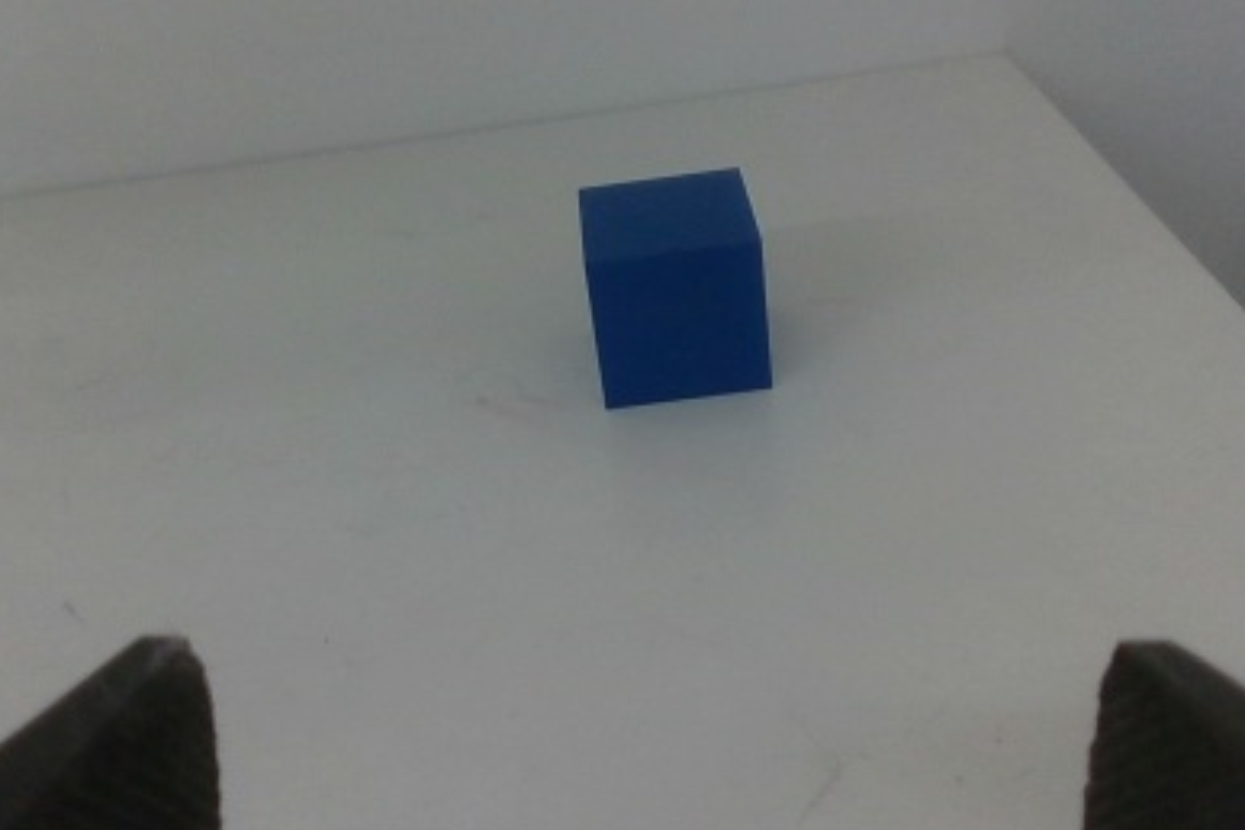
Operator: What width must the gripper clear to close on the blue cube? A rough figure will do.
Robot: Somewhere near 5 centimeters.
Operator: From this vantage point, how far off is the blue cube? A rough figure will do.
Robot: I'd estimate 41 centimeters.
